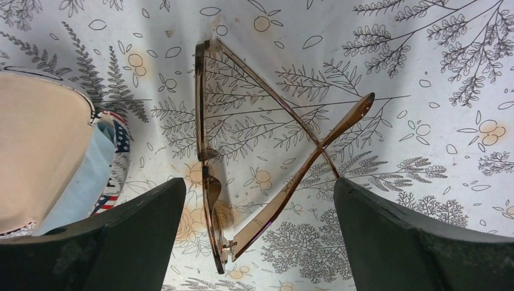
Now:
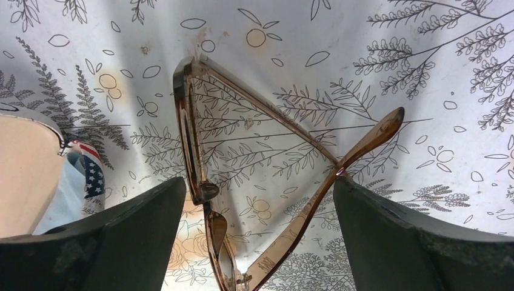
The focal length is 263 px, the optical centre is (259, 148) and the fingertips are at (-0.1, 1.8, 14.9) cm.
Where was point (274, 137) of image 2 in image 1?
[275, 111]
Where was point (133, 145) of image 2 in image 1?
[153, 118]
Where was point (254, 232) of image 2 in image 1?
[256, 203]
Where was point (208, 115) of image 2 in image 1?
[219, 91]
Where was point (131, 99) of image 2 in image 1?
[154, 76]
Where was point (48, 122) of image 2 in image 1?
[84, 93]
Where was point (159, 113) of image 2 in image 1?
[177, 88]
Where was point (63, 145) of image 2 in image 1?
[94, 115]
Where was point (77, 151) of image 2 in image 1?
[105, 121]
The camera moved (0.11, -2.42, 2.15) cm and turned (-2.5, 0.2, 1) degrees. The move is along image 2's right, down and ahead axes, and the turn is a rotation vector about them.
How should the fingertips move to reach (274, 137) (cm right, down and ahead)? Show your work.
In image 1: (275, 111)
Lens distortion: small
Corrected for the turn = (275, 111) rotated by (2.5, -0.2, -1) degrees = (273, 99)
Parallax in y = 99 - 137 = -38 px
Pixels from centre = 99 - 148 = -49 px
Depth = (focal length × move down - pixels from centre × move ahead) / parallax = (263 × (-2.42) - (-49) × 2.15) / (-38) = (-636.46 - (-105.35)) / (-38) = -531.11 / (-38) = 14.0 cm
Right of the camera = (x - centre x) × depth / focal length = (274 - 259) × 14.0 / 263 = 0.8 cm
Down from the camera = (y - centre y) × depth / focal length = (137 - 148) × 14.0 / 263 = -0.6 cm
From the fingertips = (right, down, depth) - fingertips = (0.8, -0.6, 14.0) - (-0.1, 1.8, 14.9) = (0.9, -2.4, -0.9) cm
Would the fingertips close on that exact spot? no
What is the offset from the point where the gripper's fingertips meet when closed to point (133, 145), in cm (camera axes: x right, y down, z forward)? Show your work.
In image 1: (153, 118)
Lens distortion: small
Corrected for the turn = (153, 118) rotated by (2.5, -0.2, -1) degrees = (151, 108)
Parallax in y = 108 - 145 = -37 px
Pixels from centre = 108 - 148 = -40 px
Depth = (focal length × move down - pixels from centre × move ahead) / parallax = (263 × (-2.42) - (-40) × 2.15) / (-37) = (-636.46 - (-86)) / (-37) = -550.46 / (-37) = 14.9 cm
Right of the camera = (x - centre x) × depth / focal length = (133 - 259) × 14.9 / 263 = -7.1 cm
Down from the camera = (y - centre y) × depth / focal length = (145 - 148) × 14.9 / 263 = -0.2 cm
From the fingertips = (right, down, depth) - fingertips = (-7.1, -0.2, 14.9) - (-0.1, 1.8, 14.9) = (-7.0, -2.0, 0.0) cm
Would the fingertips close on that exact spot? no
